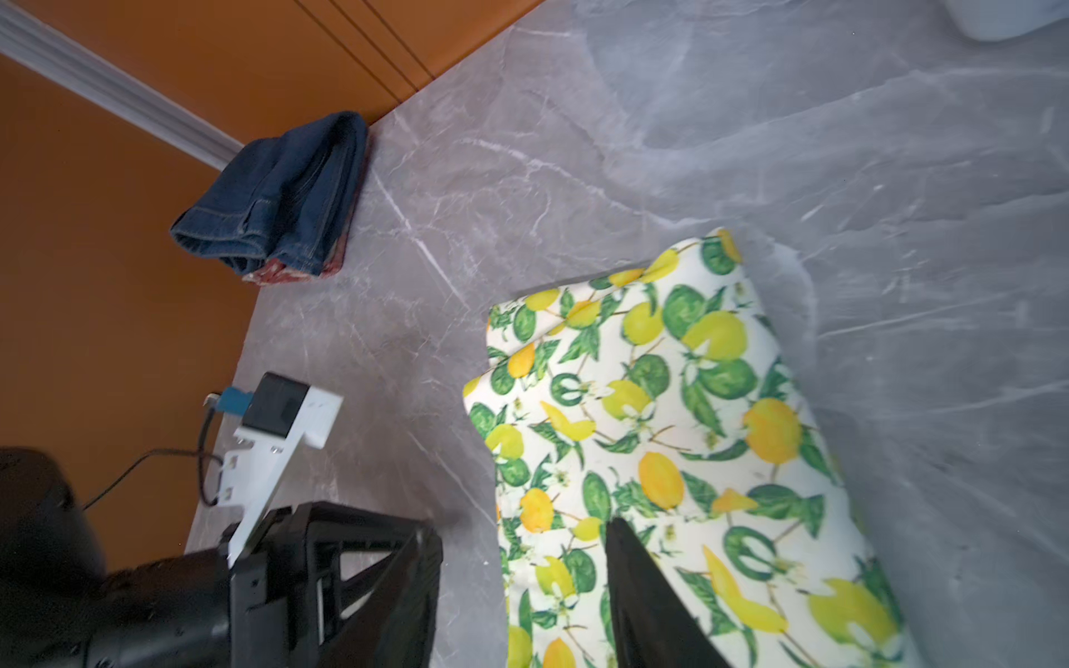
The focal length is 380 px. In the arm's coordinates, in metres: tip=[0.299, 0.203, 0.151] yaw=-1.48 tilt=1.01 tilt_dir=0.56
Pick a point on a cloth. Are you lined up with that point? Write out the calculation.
Cloth: at (640, 413)
Where the gripper would land if lowered vertically: (652, 513)
Error right in the image ≈ 0.002 m
Error up in the image ≈ 0.042 m
Image right, in the arm's axes = (cos(yaw), sin(yaw)) = (cos(-1.48), sin(-1.48)) = (0.091, -0.996)
Image up, in the arm's axes = (-sin(yaw), cos(yaw)) = (0.996, 0.091)
Move = error right * image right + error up * image up = 0.002 * (0.091, -0.996) + 0.042 * (0.996, 0.091) = (0.042, 0.002) m
New position = tip + move = (0.299, 0.203) + (0.042, 0.002) = (0.341, 0.205) m
Distance to move = sqrt(0.042^2 + 0.002^2) = 0.042 m
Lined up (within 0.02 m)? 0.042 >= 0.02, so no
